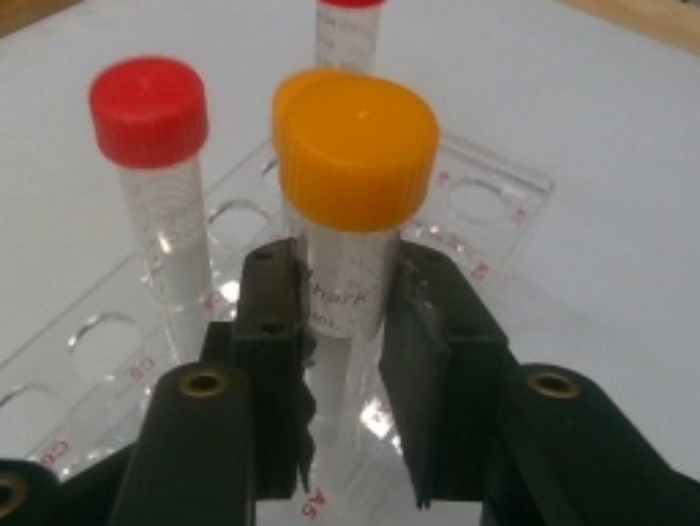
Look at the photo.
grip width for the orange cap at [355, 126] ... 1.7 centimeters
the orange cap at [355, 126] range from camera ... 6.4 centimeters
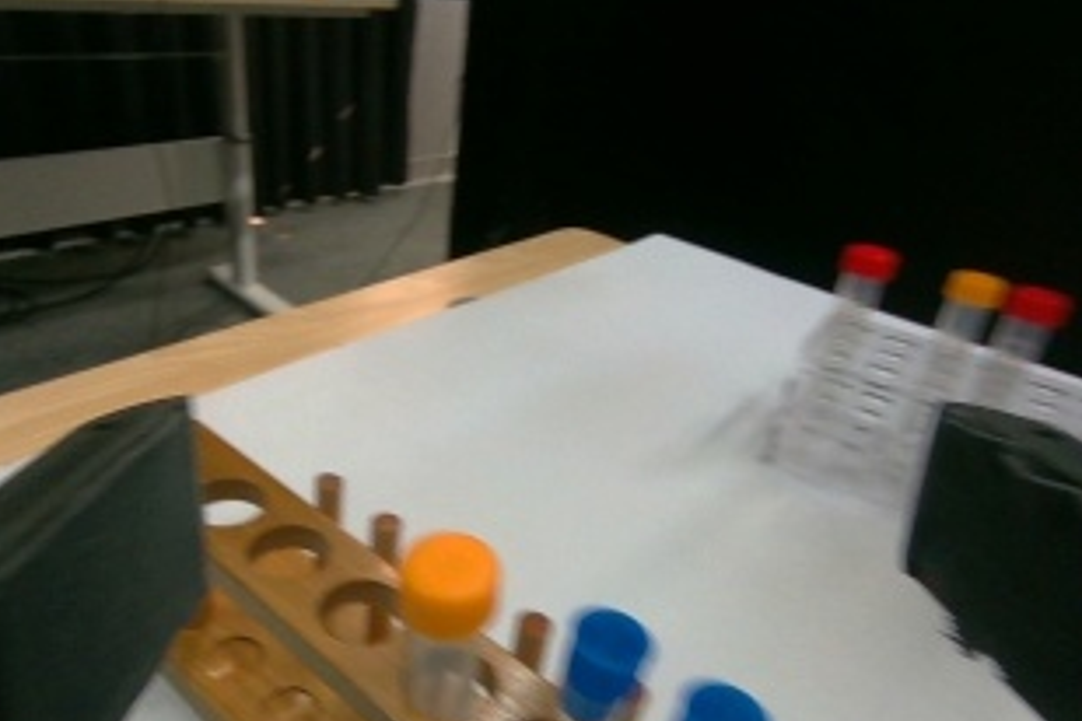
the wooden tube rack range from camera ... 24.9 centimeters
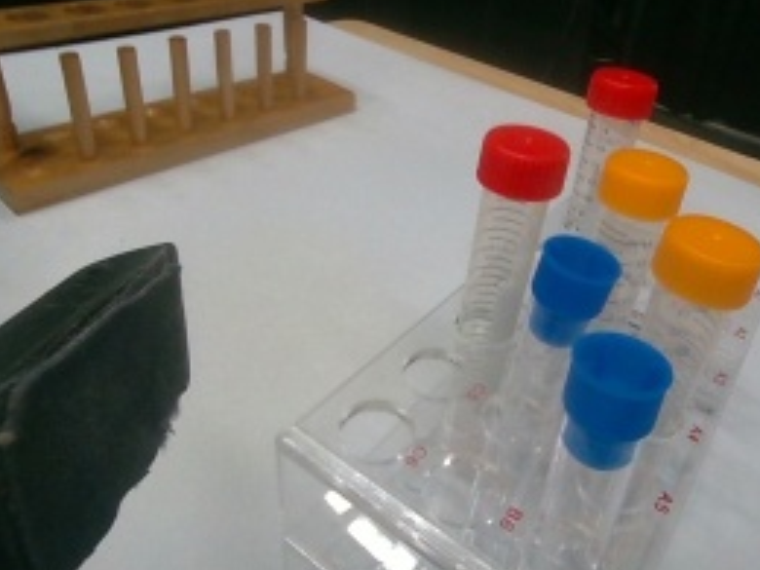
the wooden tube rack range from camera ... 34.7 centimeters
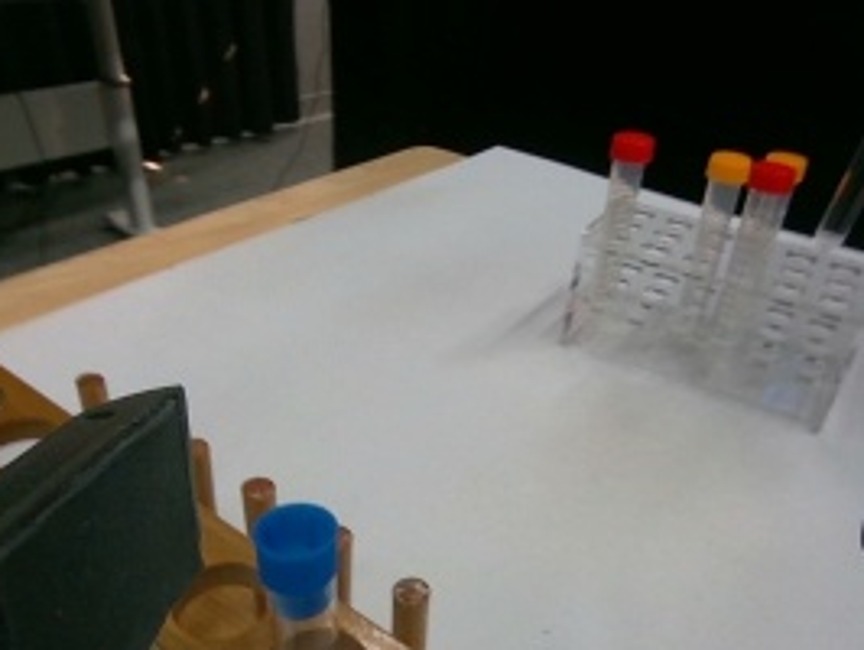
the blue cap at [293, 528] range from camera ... 14.1 centimeters
